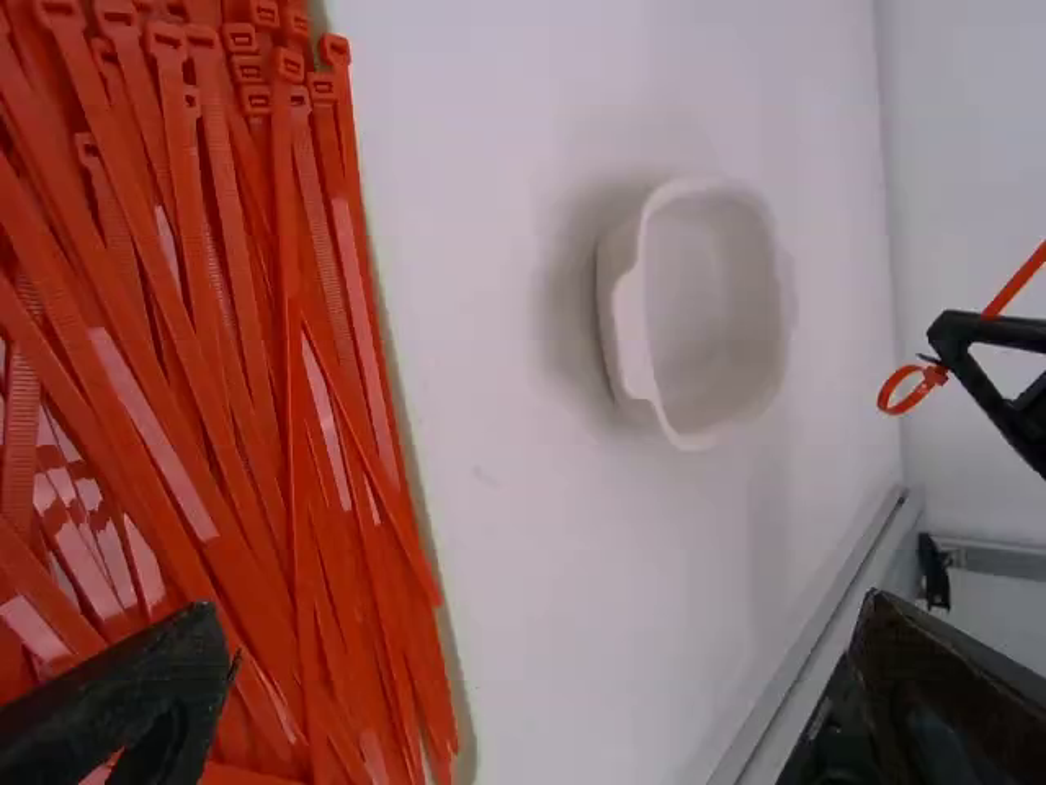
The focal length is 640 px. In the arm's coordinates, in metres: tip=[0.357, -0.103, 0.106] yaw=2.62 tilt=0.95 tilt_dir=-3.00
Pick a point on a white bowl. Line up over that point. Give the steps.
White bowl: pixel (692, 273)
Going straight down, the gripper lands at: (209, 542)
Offset right in the image ≈ 0.304 m
Offset up in the image ≈ 0.139 m
Image right, in the arm's axes = (cos(yaw), sin(yaw)) = (cos(2.62), sin(2.62)) = (-0.867, 0.498)
Image up, in the arm's axes = (-sin(yaw), cos(yaw)) = (-0.498, -0.867)
Move = offset right × image right + offset up × image up = 0.304 × (-0.867, 0.498) + 0.139 × (-0.498, -0.867) = (-0.333, 0.031) m
Target = tip + move = (0.357, -0.103) + (-0.333, 0.031) = (0.024, -0.072) m
Distance to move = √((-0.333)² + 0.031²) = 0.334 m
Lined up to begin with (within 0.02 m)? 0.334 ≥ 0.02, so no
